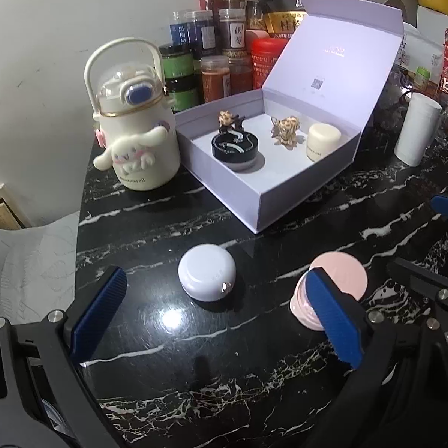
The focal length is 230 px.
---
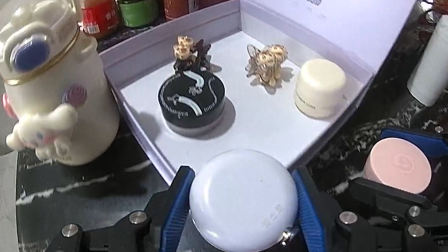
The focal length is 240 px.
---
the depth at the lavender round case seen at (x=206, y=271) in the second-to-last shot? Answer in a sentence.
The image puts the lavender round case seen at (x=206, y=271) in the second-to-last shot at a depth of 185 millimetres.

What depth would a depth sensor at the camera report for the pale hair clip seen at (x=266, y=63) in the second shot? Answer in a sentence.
The distance between the lens and the pale hair clip seen at (x=266, y=63) in the second shot is 264 millimetres.

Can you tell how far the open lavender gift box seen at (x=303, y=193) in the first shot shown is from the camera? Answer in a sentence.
The camera is separated from the open lavender gift box seen at (x=303, y=193) in the first shot shown by 267 millimetres.

